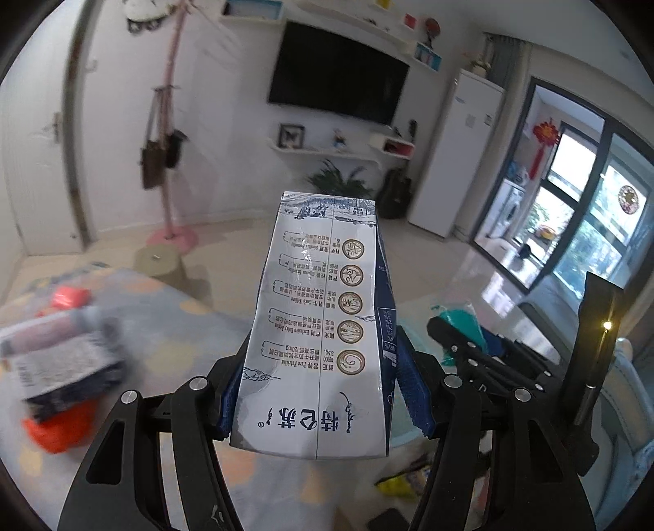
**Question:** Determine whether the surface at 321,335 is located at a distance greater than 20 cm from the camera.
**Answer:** No

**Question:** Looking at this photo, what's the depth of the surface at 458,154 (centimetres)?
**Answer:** 188.1

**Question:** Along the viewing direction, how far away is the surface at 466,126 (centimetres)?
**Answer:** 171.0

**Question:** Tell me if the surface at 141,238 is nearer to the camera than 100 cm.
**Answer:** No

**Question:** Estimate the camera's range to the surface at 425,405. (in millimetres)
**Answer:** 68

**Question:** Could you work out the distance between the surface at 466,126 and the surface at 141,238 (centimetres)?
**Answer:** 278.0

